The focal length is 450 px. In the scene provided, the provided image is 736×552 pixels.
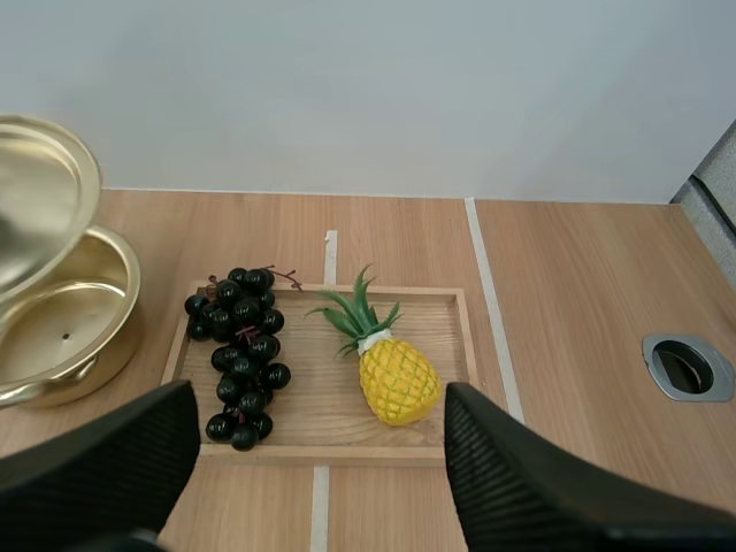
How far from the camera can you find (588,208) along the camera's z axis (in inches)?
21.48

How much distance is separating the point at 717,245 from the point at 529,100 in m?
0.283

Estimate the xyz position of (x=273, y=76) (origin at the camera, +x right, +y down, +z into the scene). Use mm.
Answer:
(-92, -189, 415)

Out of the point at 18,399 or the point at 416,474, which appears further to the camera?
the point at 416,474

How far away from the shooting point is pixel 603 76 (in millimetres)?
422

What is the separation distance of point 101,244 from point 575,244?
0.485 metres

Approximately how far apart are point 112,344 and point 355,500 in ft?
0.737

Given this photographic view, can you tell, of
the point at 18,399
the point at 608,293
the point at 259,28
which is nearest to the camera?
the point at 18,399

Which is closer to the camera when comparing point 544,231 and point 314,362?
point 314,362

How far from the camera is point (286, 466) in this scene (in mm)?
350

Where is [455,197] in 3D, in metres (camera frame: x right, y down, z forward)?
(0.102, -0.100, 0.544)

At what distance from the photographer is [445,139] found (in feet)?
1.563

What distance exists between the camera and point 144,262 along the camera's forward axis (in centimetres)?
46.4

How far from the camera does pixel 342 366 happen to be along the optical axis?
396 millimetres

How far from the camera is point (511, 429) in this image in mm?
87

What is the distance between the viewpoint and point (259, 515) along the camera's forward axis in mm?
329

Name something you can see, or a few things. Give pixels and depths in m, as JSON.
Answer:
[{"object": "raised lid", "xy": [35, 196], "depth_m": 0.335}, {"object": "pot", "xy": [63, 334], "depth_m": 0.399}, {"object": "pineapple", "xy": [397, 381], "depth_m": 0.328}]

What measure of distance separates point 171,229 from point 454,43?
0.347m
